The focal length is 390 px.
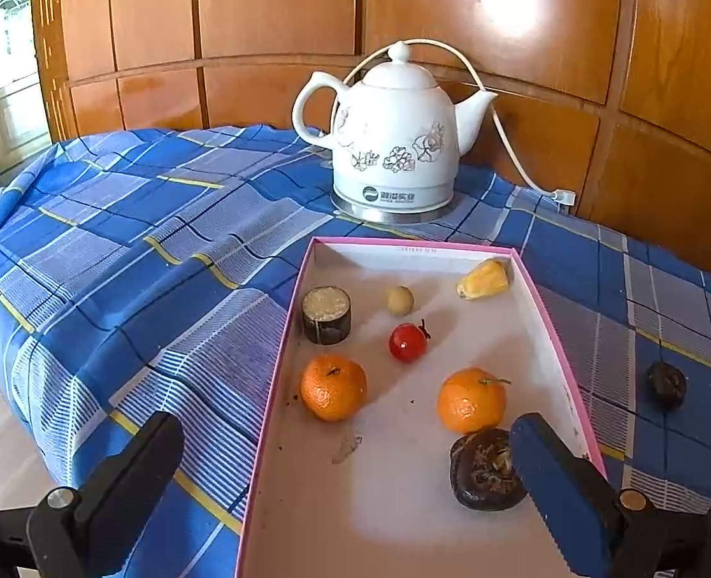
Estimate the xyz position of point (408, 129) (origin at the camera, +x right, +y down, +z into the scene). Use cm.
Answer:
(5.5, -16.5, 37.9)

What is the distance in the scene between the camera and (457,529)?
17.7 centimetres

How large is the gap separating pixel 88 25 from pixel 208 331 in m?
1.187

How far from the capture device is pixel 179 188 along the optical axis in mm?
521

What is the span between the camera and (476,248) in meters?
0.345

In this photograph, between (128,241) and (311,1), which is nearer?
(128,241)

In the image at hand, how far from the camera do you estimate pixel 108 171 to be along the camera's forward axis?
1.997ft

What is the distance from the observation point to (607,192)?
475 mm

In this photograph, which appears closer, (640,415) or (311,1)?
(640,415)

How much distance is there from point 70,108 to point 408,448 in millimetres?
1536

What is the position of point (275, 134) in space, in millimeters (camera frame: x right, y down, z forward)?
(-149, -292, 686)

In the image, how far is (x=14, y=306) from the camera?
1.016ft

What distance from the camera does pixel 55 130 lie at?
1.906 m

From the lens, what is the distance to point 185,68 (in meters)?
0.715

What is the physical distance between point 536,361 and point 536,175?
0.358 metres

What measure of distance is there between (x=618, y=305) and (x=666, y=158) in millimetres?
263

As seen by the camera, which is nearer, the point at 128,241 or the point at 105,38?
the point at 128,241
